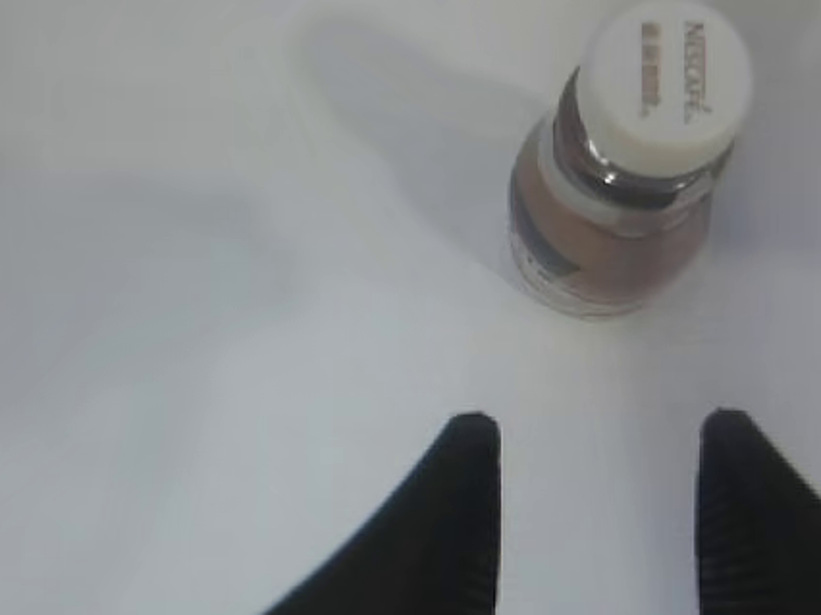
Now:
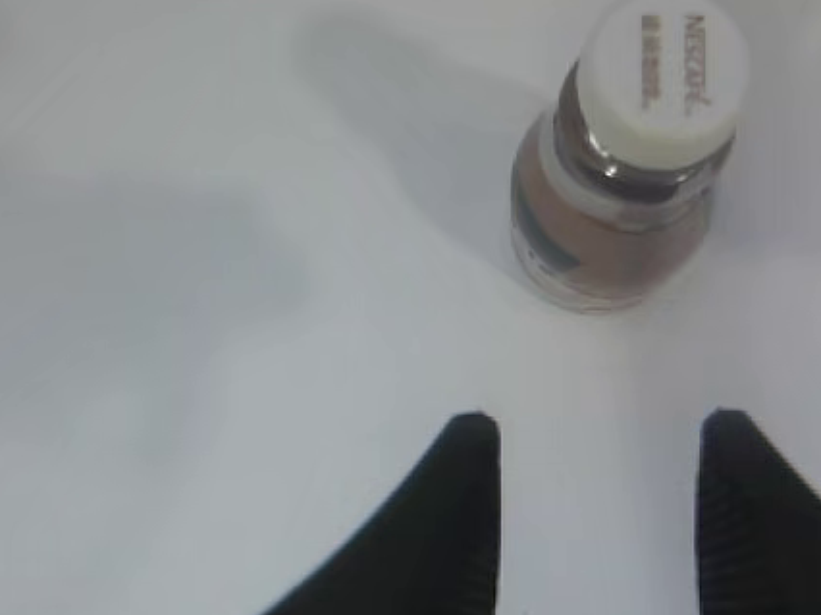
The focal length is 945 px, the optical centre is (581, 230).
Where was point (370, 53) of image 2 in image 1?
[370, 56]
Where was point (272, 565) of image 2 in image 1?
[269, 570]
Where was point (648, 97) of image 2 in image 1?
[648, 105]
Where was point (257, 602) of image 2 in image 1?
[254, 606]
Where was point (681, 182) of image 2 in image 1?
[680, 189]
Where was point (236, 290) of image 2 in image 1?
[234, 293]
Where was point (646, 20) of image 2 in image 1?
[646, 28]
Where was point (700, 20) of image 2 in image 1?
[700, 28]
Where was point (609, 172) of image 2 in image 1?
[608, 179]
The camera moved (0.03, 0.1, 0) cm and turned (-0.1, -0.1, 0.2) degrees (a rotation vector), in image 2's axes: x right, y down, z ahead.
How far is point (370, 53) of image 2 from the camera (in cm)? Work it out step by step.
Match in image 1: (370, 56)
Lens distortion: small
Corrected for the turn = (370, 56) rotated by (0.1, 0.1, -0.2) degrees = (371, 55)
Disparity in y = 55 − 53 = 2 px, too small to triangulate
Estimated depth ≈ 34.2 cm
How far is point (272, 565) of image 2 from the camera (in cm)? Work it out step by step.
Match in image 1: (269, 570)
Lens distortion: small
Corrected for the turn = (269, 570) rotated by (0.1, 0.1, -0.2) degrees = (272, 569)
Disparity in y = 569 − 565 = 4 px, too small to triangulate
Estimated depth ≈ 30.5 cm
